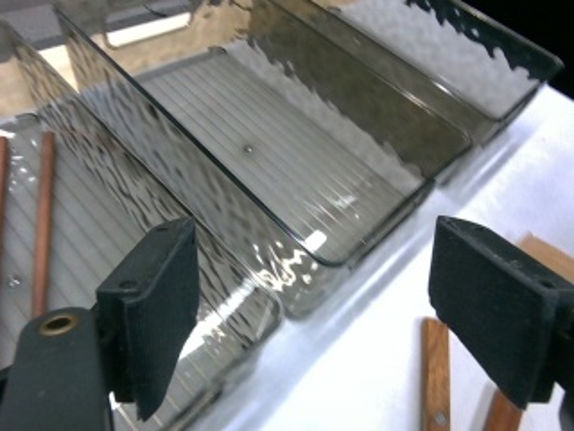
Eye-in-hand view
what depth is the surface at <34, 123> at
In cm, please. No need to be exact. ~29 centimetres
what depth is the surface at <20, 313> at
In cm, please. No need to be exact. ~21 centimetres
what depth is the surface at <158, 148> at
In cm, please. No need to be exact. ~25 centimetres
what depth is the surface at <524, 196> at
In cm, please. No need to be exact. ~35 centimetres
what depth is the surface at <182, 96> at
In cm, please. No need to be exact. ~34 centimetres
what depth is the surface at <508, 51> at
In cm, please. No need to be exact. ~38 centimetres
